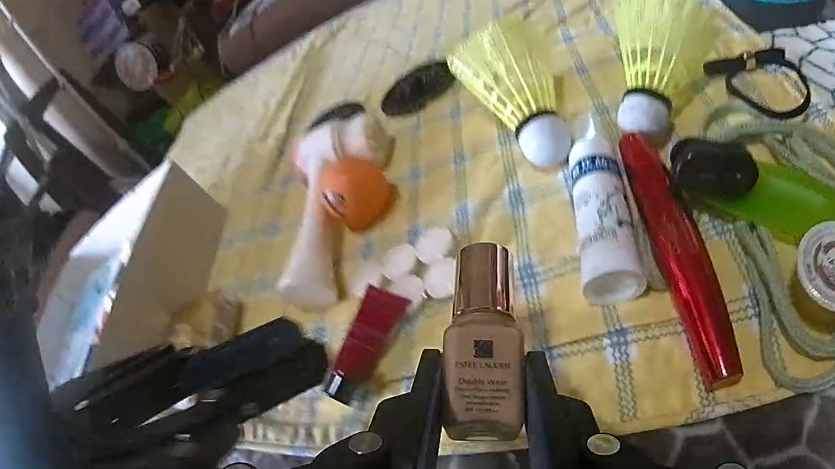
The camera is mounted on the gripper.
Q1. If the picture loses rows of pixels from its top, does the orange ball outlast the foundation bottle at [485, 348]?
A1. No.

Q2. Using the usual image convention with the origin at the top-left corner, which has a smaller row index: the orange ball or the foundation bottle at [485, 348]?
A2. The orange ball.

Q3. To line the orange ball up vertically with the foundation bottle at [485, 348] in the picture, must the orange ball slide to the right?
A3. Yes.

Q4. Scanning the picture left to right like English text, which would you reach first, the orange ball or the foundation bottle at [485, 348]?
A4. The orange ball.

